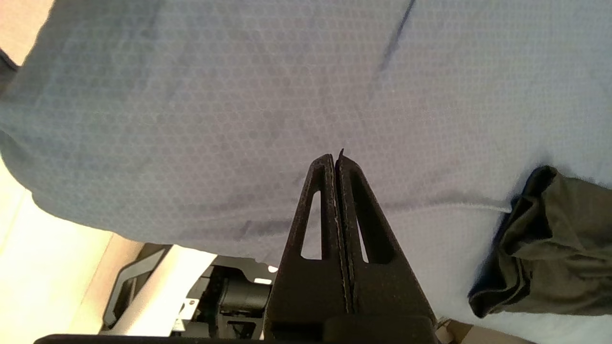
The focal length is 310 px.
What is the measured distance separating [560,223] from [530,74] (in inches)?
6.72

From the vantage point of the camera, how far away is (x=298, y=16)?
0.210 meters

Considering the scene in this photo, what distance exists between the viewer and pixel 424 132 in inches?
10.50

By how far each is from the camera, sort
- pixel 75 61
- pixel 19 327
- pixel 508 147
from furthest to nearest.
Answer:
pixel 19 327
pixel 508 147
pixel 75 61

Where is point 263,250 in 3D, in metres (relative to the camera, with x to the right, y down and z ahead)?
(-0.038, 0.070, 0.298)

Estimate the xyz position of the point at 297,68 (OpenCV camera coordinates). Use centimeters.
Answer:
(-0.4, -7.9, 22.4)

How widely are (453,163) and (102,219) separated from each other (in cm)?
31.6

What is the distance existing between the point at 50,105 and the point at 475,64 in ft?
1.045

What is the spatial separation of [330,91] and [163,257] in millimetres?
575

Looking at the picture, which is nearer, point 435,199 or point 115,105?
point 115,105

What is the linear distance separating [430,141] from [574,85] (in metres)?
0.174

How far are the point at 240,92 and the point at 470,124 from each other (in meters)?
0.207

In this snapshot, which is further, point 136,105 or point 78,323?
point 78,323

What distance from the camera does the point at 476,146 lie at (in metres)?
0.294

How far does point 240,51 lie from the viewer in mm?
209

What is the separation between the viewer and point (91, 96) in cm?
20.7

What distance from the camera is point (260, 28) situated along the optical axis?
207 mm

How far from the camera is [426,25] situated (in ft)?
0.726

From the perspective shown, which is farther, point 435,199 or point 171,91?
point 435,199

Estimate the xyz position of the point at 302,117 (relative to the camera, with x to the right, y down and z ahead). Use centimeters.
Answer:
(0.0, -4.7, 24.0)

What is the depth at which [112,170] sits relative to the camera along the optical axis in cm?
22.8

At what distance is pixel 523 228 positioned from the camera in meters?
0.338

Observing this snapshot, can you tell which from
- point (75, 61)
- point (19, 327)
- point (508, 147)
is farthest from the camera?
point (19, 327)
